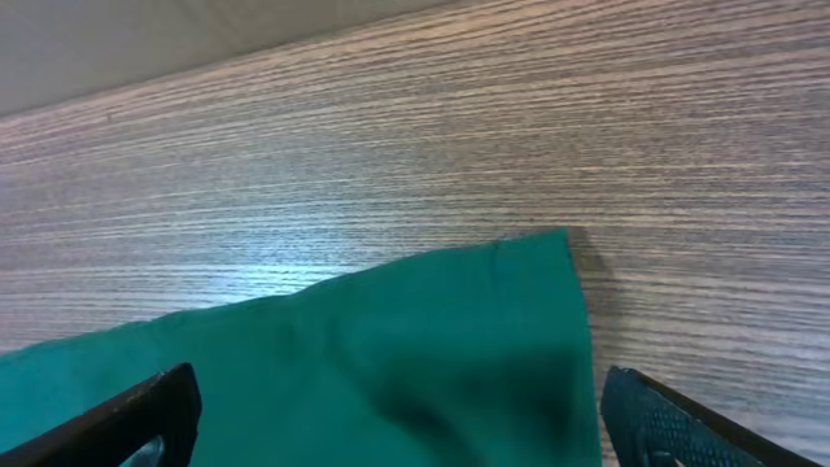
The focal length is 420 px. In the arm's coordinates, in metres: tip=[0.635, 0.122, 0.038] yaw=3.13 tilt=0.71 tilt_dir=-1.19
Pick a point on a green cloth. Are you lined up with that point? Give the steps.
Green cloth: at (413, 365)
Where the gripper would land, going straight down: (452, 368)
Error right in the picture: about -0.013 m
Error up in the picture: about 0.001 m
Picture right, in the arm's axes = (cos(yaw), sin(yaw)) = (cos(3.13), sin(3.13)) = (-1.000, 0.012)
Picture up, in the arm's axes = (-sin(yaw), cos(yaw)) = (-0.012, -1.000)
Move = error right * picture right + error up * picture up = -0.013 * (-1.000, 0.012) + 0.001 * (-0.012, -1.000) = (0.013, -0.001) m
Target = tip + move = (0.635, 0.122) + (0.013, -0.001) = (0.648, 0.121) m
Distance to move = sqrt(0.013^2 + (-0.001)^2) = 0.013 m
Lined up (within 0.02 m)? 0.013 < 0.02, so yes
